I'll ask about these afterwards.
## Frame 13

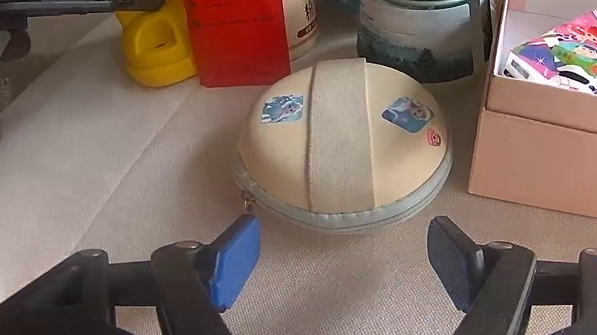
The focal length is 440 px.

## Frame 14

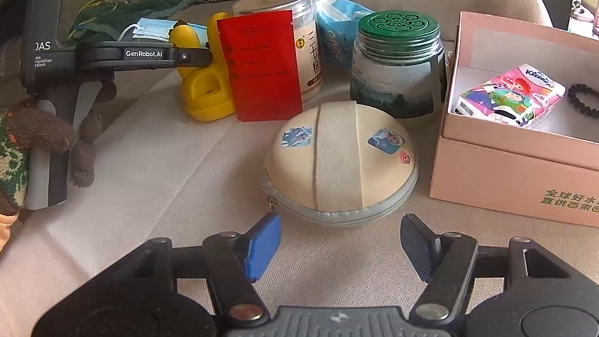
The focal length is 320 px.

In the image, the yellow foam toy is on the left.
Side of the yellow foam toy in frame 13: left.
